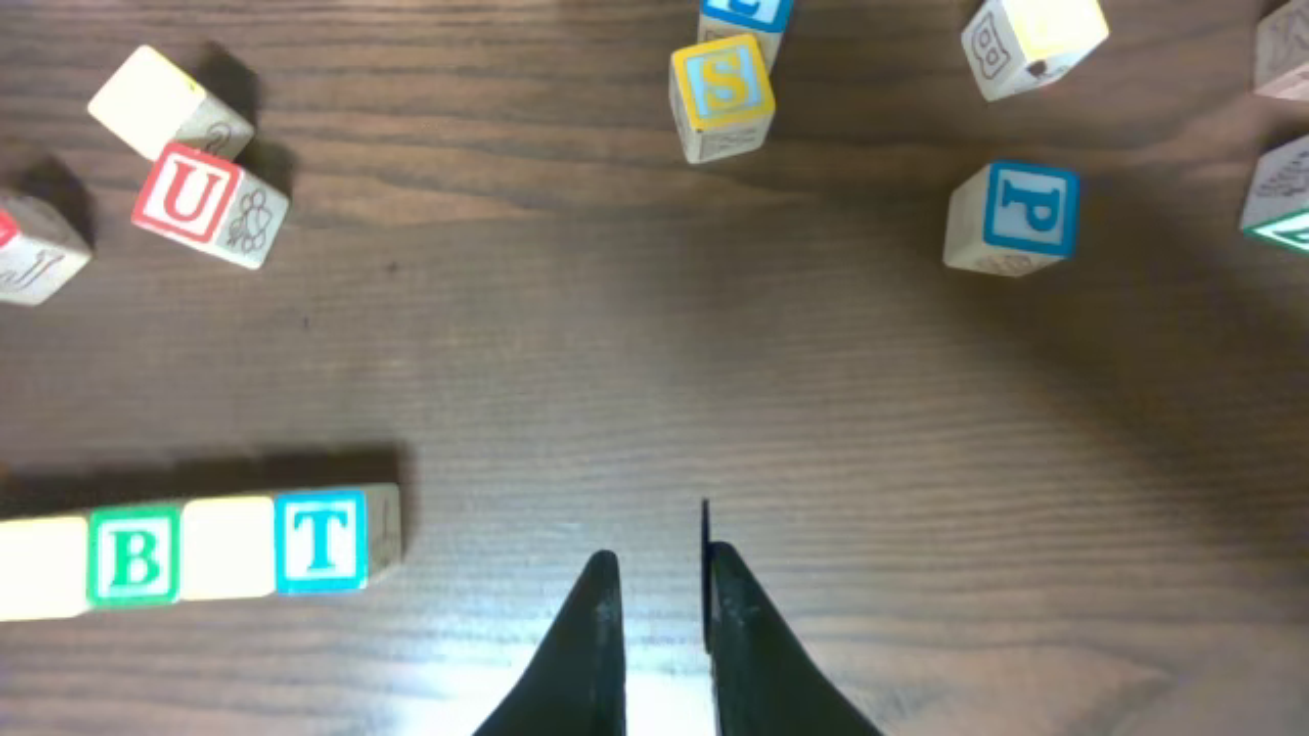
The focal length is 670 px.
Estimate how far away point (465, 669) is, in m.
0.23
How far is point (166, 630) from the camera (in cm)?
23.7
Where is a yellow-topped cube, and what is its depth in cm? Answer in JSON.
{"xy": [720, 90], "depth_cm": 22.3}
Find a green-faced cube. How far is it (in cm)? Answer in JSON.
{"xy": [133, 579], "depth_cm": 20.9}
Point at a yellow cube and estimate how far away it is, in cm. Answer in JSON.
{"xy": [43, 542], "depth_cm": 21.0}
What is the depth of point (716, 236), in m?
0.25
